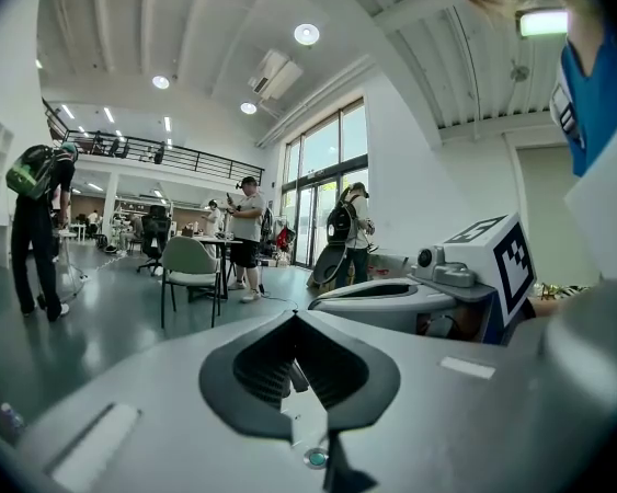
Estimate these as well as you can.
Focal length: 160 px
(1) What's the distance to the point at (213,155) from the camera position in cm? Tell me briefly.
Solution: Looks like 471 centimeters.
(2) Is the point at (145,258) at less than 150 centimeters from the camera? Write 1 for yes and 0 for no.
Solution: 0
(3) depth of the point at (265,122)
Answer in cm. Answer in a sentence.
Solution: Its depth is about 531 centimeters.
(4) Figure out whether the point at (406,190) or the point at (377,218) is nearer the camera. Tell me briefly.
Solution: The point at (406,190).
